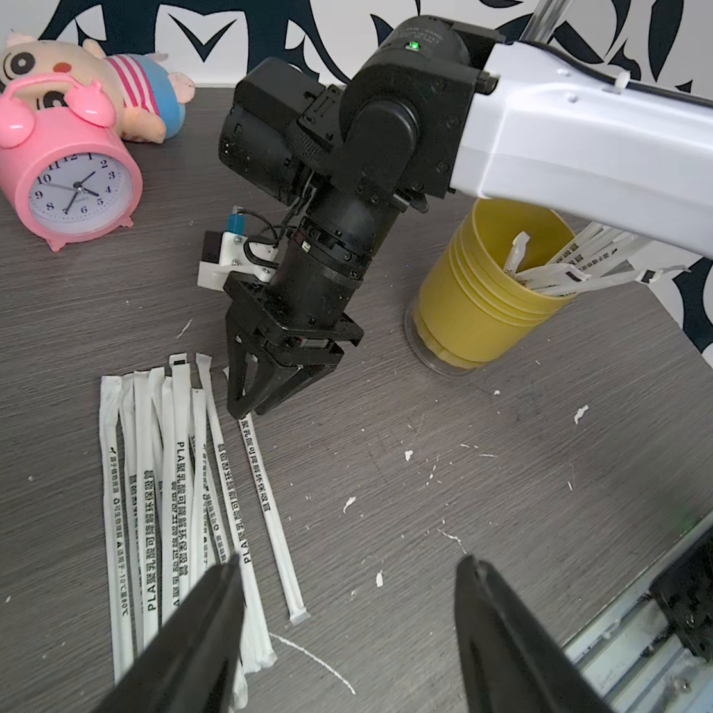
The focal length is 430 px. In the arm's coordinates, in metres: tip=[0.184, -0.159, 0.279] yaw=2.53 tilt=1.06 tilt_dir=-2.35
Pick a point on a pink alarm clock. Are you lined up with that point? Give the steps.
Pink alarm clock: pixel (63, 168)
Going straight down, the gripper lands at: (236, 622)
Offset right in the image ≈ -0.186 m
Offset up in the image ≈ 0.295 m
Image right, in the arm's axes = (cos(yaw), sin(yaw)) = (cos(2.53), sin(2.53)) = (-0.819, 0.574)
Image up, in the arm's axes = (-sin(yaw), cos(yaw)) = (-0.574, -0.819)
Move = offset right × image right + offset up × image up = -0.186 × (-0.819, 0.574) + 0.295 × (-0.574, -0.819) = (-0.017, -0.348) m
Goal = tip + move = (0.184, -0.159) + (-0.017, -0.348) = (0.167, -0.507) m
Distance to move = √((-0.017)² + (-0.348)²) = 0.348 m
Lined up (within 0.02 m)? 0.348 ≥ 0.02, so no
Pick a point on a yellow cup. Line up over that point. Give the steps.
Yellow cup: pixel (473, 312)
Going straight down, the gripper lands at: (236, 622)
Offset right in the image ≈ 0.169 m
Offset up in the image ≈ 0.220 m
Image right, in the arm's axes = (cos(yaw), sin(yaw)) = (cos(2.53), sin(2.53)) = (-0.819, 0.574)
Image up, in the arm's axes = (-sin(yaw), cos(yaw)) = (-0.574, -0.819)
Move = offset right × image right + offset up × image up = 0.169 × (-0.819, 0.574) + 0.220 × (-0.574, -0.819) = (-0.265, -0.083) m
Goal = tip + move = (0.184, -0.159) + (-0.265, -0.083) = (-0.081, -0.242) m
Distance to move = √((-0.265)² + (-0.083)²) = 0.278 m
Lined up to begin with (within 0.02 m)? 0.278 ≥ 0.02, so no
